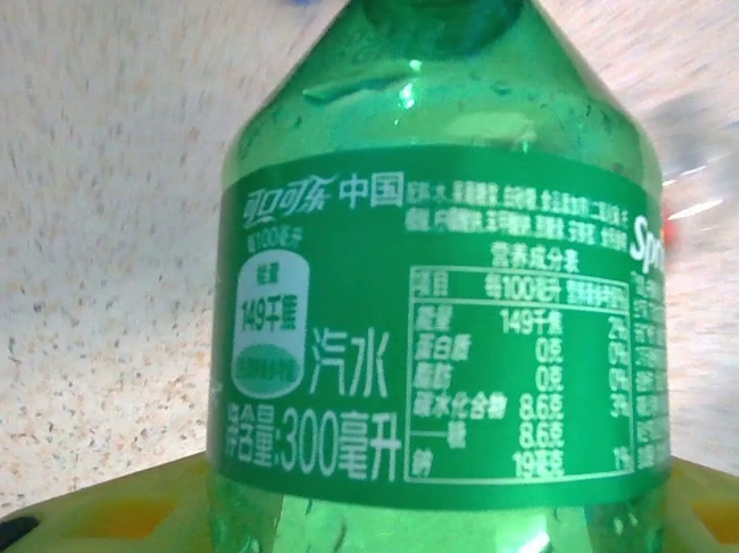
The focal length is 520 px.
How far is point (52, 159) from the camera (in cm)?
24.1
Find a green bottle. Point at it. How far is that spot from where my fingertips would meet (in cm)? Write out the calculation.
Where the fingertips would meet: at (430, 468), depth ≈ 9.3 cm
Green bottle: at (440, 396), depth ≈ 5.8 cm
Ahead = object depth - fingertip depth = 5.8 - 9.3 = -3.5 cm
Right of the fingertips ≈ 0.1 cm
Down from the fingertips ≈ -2.1 cm
Distance = √(ahead² + right² + down²) = √((-3.5)² + 0.1² + (-2.1)²) = 4.1 cm
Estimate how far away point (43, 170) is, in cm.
24.0
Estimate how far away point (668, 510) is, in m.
0.066
